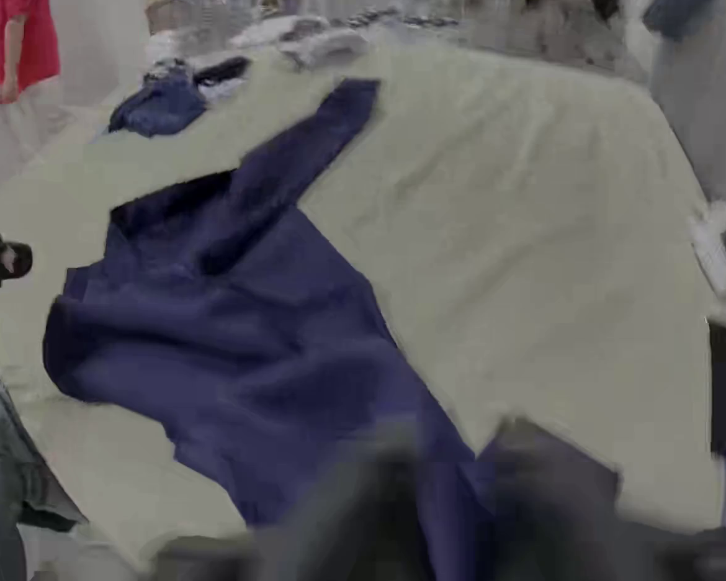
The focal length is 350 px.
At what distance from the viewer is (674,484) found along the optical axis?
17.5 cm

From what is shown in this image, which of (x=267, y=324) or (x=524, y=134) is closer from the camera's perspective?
(x=267, y=324)

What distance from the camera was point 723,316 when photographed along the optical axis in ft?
0.791

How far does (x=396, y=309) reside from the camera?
320 mm

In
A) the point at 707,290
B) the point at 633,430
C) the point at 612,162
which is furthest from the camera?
the point at 612,162

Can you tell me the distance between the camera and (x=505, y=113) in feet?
1.746

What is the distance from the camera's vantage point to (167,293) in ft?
1.100

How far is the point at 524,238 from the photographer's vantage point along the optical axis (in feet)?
1.151

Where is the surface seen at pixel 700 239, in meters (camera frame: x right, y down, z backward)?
(0.405, -0.058, -0.288)

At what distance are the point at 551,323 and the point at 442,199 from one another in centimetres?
19.7

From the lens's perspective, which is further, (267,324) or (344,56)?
(344,56)

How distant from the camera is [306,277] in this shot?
0.340 m

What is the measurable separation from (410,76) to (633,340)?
68.5 centimetres

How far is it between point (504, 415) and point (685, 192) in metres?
0.466

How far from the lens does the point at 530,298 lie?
12.01 inches

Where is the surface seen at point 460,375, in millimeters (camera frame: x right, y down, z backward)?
(76, 70, -274)

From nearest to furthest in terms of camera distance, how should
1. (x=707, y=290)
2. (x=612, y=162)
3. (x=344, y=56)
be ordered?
(x=707, y=290)
(x=612, y=162)
(x=344, y=56)

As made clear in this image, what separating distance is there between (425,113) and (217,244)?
0.400 metres

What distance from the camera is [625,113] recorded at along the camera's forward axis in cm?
52.8

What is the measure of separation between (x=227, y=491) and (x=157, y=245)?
1.000 ft

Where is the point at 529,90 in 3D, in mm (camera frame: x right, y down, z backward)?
(330, -423, -601)

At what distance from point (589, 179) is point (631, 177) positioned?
0.272 feet

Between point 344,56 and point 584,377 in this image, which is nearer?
point 584,377
